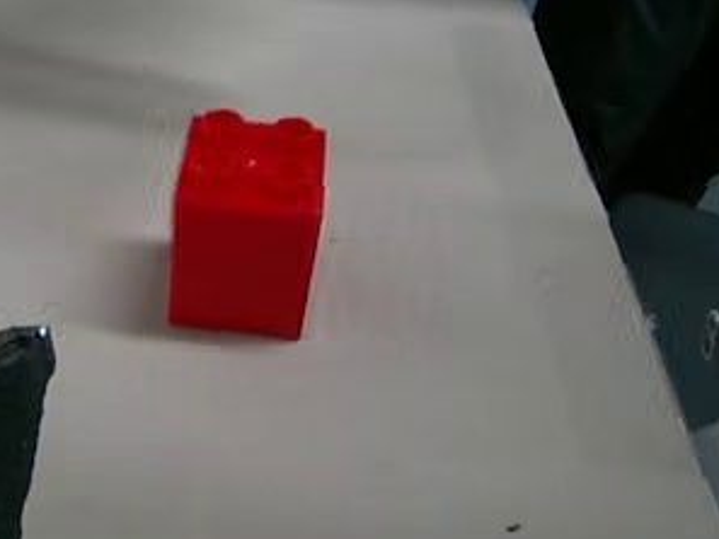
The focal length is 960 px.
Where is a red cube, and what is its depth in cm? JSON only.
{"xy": [252, 180], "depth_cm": 19.7}
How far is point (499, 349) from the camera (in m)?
0.224
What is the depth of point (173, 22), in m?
0.318
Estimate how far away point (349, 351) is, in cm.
21.8
